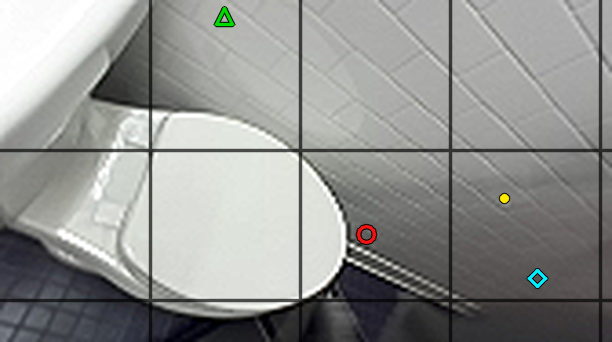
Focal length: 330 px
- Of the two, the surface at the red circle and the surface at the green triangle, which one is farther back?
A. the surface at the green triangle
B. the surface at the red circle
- B
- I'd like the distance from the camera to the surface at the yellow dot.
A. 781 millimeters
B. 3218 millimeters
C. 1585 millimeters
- A
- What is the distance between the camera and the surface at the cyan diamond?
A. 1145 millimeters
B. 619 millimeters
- A
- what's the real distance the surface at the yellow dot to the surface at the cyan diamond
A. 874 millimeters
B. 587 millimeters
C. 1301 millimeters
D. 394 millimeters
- B
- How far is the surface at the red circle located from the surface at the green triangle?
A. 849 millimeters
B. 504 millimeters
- A
